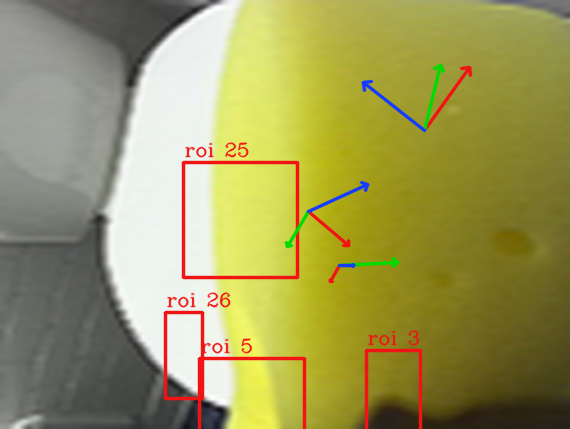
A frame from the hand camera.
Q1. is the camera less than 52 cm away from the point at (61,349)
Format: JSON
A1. {"answer": false}

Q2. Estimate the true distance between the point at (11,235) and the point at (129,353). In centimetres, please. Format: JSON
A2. {"answer_cm": 52}

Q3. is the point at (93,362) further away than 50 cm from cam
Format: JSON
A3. {"answer": true}

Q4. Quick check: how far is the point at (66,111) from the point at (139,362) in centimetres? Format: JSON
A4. {"answer_cm": 71}

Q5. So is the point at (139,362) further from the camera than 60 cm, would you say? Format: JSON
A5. {"answer": true}

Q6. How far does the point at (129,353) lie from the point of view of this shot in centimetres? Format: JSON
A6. {"answer_cm": 99}

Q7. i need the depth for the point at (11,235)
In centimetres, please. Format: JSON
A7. {"answer_cm": 58}

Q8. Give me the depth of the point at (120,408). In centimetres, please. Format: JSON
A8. {"answer_cm": 103}

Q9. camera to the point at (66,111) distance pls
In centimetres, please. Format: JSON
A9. {"answer_cm": 55}

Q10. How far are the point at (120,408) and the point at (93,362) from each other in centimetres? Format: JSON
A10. {"answer_cm": 19}

